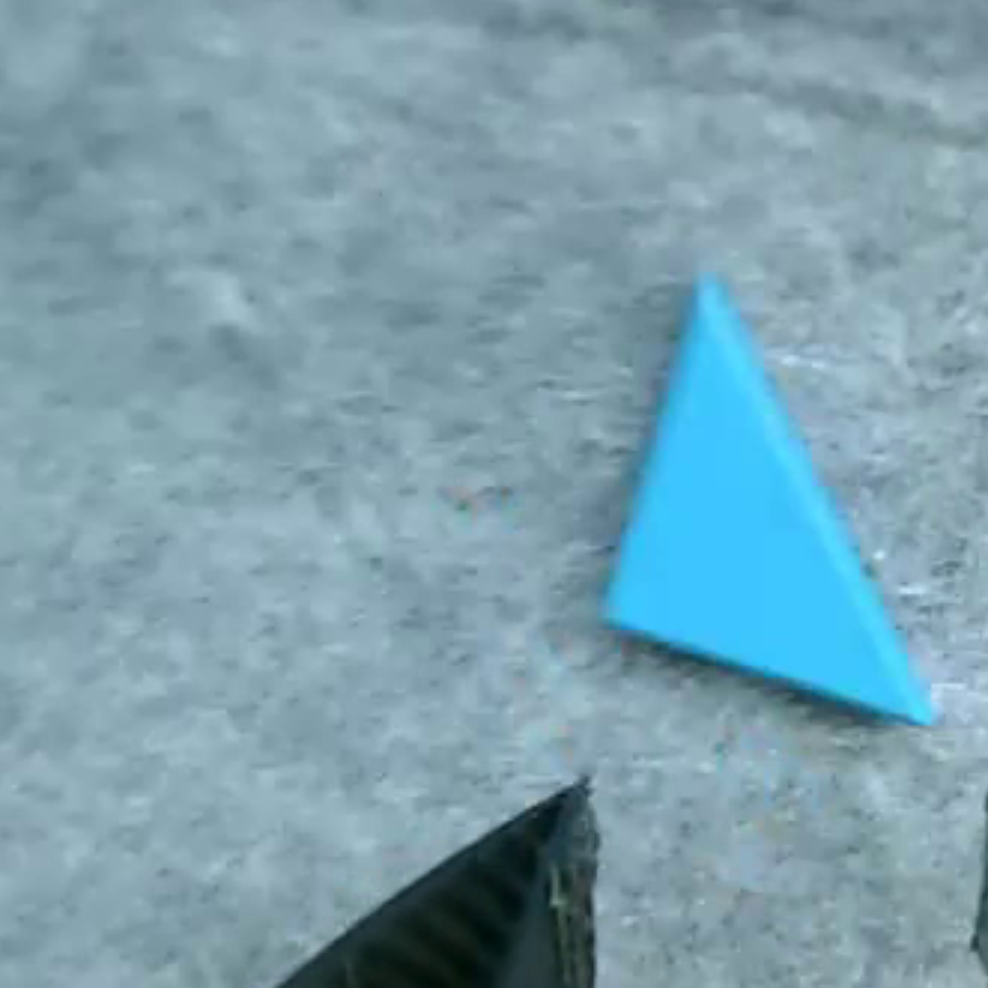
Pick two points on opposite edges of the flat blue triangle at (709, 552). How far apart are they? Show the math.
Real size ≈ 2.4 cm
Endpoints: (603, 608), (826, 493)
Size in pixels = √((826 − 603)² + (608 − 493)²) = 251 px
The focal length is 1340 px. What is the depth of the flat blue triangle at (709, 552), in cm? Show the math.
Depth = focal length × real size / size in pixels = 1340 × 2.4 / 251 = 12.8 cm
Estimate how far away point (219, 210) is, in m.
0.12
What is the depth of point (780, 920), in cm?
14.6
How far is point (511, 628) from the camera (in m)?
0.14
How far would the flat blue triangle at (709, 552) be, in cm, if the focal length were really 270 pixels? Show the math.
Depth = focal length × real size / size in pixels = 270 × 2.4 / 251 = 2.6 cm
